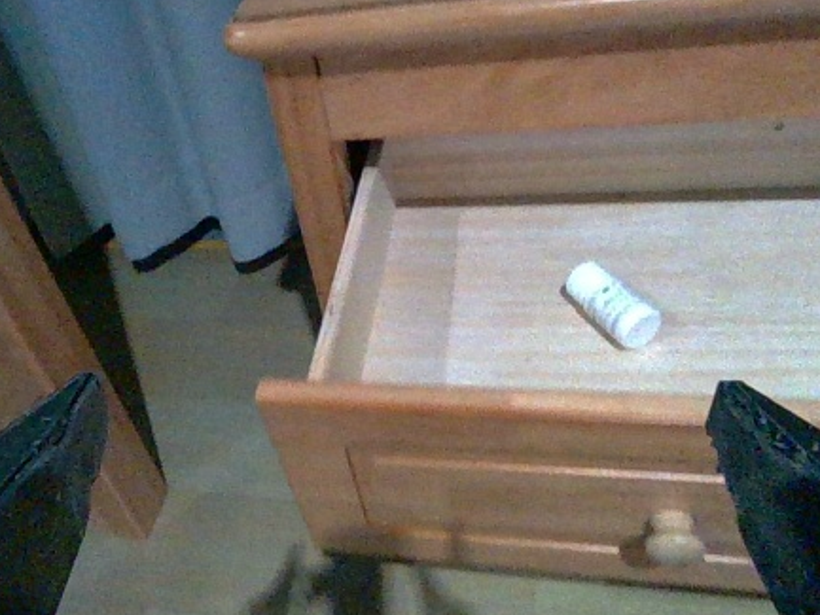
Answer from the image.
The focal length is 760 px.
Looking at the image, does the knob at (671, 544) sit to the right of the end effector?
yep
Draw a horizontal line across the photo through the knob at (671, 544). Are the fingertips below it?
nope
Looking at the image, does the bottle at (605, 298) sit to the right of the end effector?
yep
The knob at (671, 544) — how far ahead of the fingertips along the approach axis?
14.0 centimeters
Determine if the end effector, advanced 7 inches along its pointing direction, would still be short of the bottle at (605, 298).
yep
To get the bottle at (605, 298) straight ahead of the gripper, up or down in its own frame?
down
